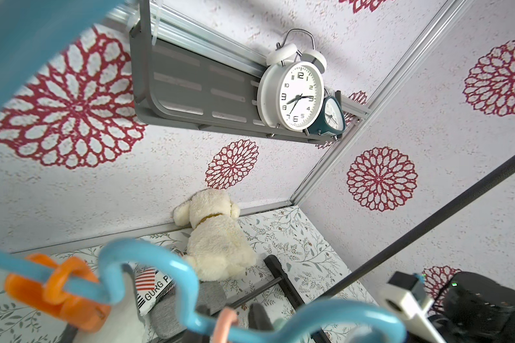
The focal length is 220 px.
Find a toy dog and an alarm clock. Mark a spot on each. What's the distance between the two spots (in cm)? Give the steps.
Toy dog: at (217, 241), depth: about 48.6 cm
Alarm clock: at (291, 96), depth: about 37.7 cm
Difference in the image plane: about 29.2 cm
Depth difference = 48.6 - 37.7 = 10.9 cm
Total distance = sqrt(difference in the image plane^2 + depth difference^2) = sqrt(29.2^2 + 10.9^2) = 31.2 cm
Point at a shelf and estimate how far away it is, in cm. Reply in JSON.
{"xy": [195, 93], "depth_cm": 31.6}
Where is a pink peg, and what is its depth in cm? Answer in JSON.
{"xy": [224, 336], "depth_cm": 7.2}
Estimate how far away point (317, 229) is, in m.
0.983
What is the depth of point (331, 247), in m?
0.879
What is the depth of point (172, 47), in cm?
29.7
